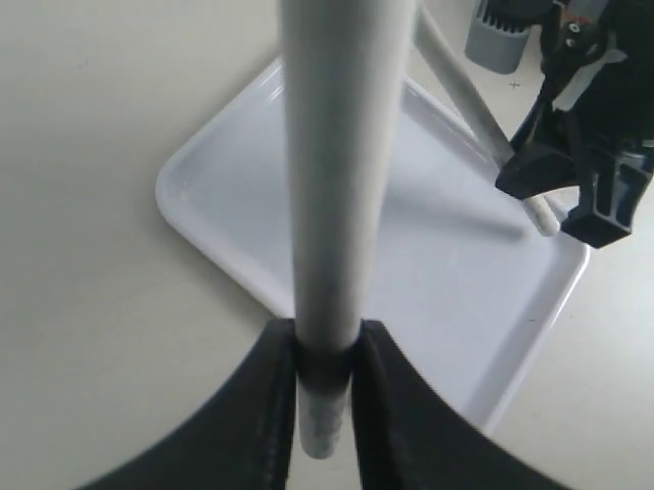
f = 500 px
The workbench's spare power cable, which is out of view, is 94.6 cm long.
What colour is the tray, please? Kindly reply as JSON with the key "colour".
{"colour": "white"}
Is point (566, 119) nearer the camera than point (201, 93), or is it the reverse?
point (566, 119)
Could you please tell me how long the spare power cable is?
94.6 cm
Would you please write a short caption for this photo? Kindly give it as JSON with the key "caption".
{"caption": "Two robot grippers with sticks above a tray"}
Range to point (438, 404)?
81 millimeters
What depth does the camera see the drumsticks near (337, 152) at?
64 millimeters
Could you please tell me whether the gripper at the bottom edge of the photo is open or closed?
Closed, around an object
